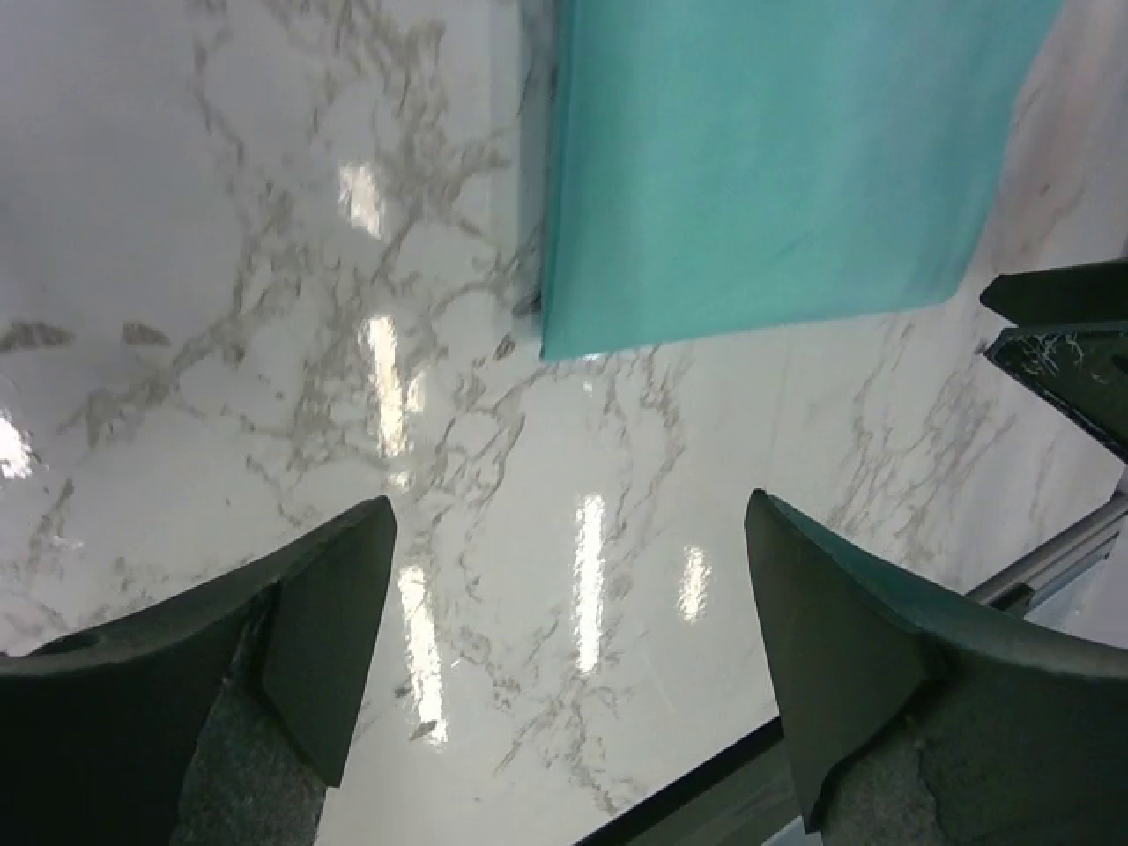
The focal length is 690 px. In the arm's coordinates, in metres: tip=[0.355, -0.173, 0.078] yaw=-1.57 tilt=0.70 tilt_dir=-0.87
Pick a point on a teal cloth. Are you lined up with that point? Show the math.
Teal cloth: pixel (769, 163)
Where the gripper would land if it went straight down: (441, 404)
Gap right in the image ≈ 0.097 m
Gap up in the image ≈ 0.063 m
Image right, in the arm's axes = (cos(yaw), sin(yaw)) = (cos(-1.57), sin(-1.57)) = (0.001, -1.000)
Image up, in the arm's axes = (-sin(yaw), cos(yaw)) = (1.000, 0.001)
Move = gap right · image right + gap up · image up = 0.097 · (0.001, -1.000) + 0.063 · (1.000, 0.001) = (0.063, -0.097) m
Target = tip + move = (0.355, -0.173) + (0.063, -0.097) = (0.418, -0.270) m
Length of the move = √(0.063² + (-0.097)²) = 0.116 m
Lined up (within 0.02 m)? 0.116 ≥ 0.02, so no
